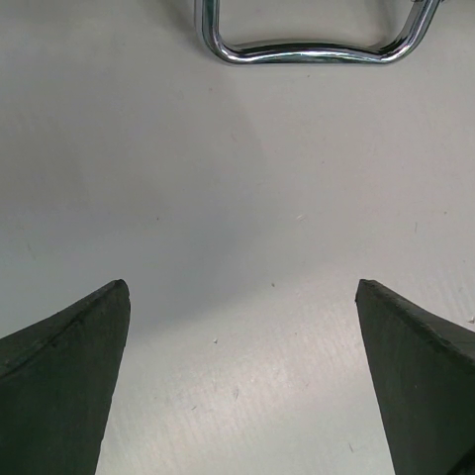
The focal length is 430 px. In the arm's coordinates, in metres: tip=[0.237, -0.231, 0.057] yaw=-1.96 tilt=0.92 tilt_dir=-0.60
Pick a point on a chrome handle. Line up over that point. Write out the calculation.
Chrome handle: pixel (255, 53)
Where the gripper would land: (215, 279)
Gap right in the image: about 0.018 m
Gap up in the image: about 0.106 m
Image right, in the arm's axes = (cos(yaw), sin(yaw)) = (cos(-1.96), sin(-1.96)) = (-0.379, -0.925)
Image up, in the arm's axes = (-sin(yaw), cos(yaw)) = (0.925, -0.379)
Move = gap right * image right + gap up * image up = 0.018 * (-0.379, -0.925) + 0.106 * (0.925, -0.379) = (0.091, -0.057) m
Target = tip + move = (0.237, -0.231) + (0.091, -0.057) = (0.328, -0.288) m
Distance to move = sqrt(0.091^2 + (-0.057)^2) = 0.107 m
Lined up to begin with (within 0.02 m)? 0.107 >= 0.02, so no
